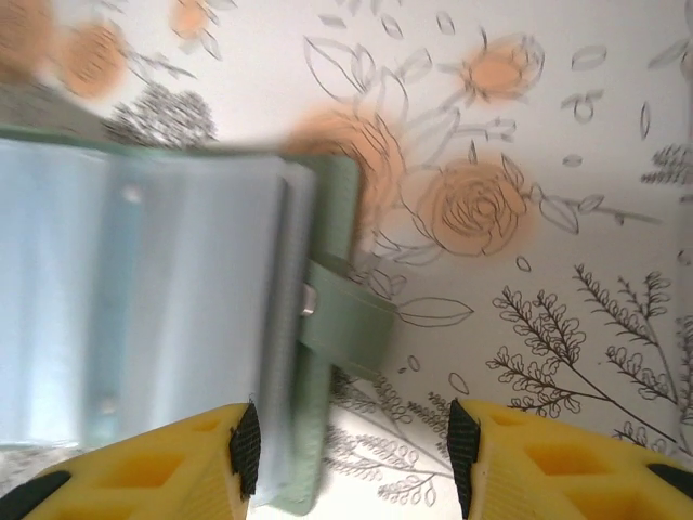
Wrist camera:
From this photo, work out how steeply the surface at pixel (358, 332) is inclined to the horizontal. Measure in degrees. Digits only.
20
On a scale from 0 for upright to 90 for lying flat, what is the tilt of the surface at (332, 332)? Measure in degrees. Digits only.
84
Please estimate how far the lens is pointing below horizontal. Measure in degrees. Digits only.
74
